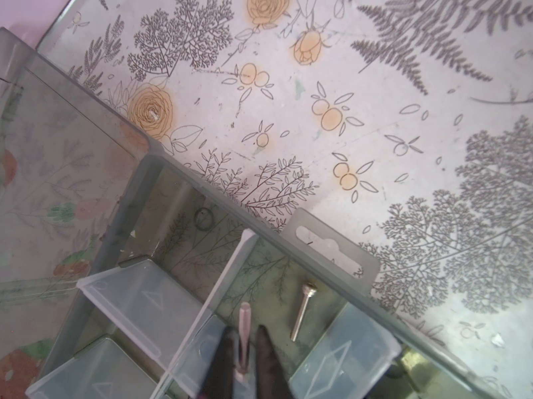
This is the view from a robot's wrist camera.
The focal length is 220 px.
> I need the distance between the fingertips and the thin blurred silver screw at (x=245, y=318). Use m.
roughly 0.006 m
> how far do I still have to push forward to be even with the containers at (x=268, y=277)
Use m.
roughly 0.048 m
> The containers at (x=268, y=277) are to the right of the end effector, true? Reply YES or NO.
YES
